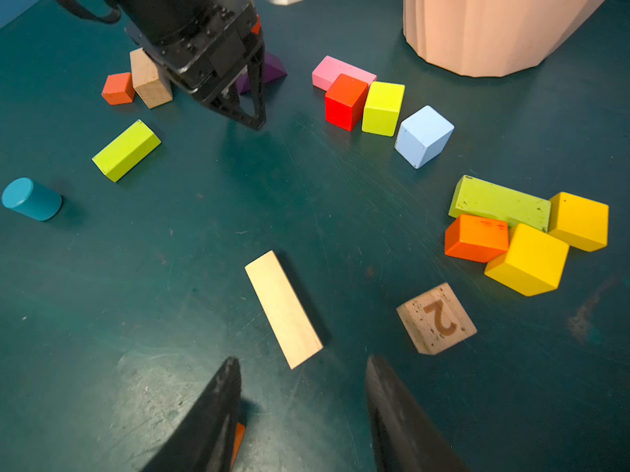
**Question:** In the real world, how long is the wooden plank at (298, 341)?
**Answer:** 7.5cm

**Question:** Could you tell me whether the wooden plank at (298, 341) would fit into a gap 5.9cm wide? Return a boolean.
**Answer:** true

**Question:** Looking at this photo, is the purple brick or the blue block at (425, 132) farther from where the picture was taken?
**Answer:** the purple brick

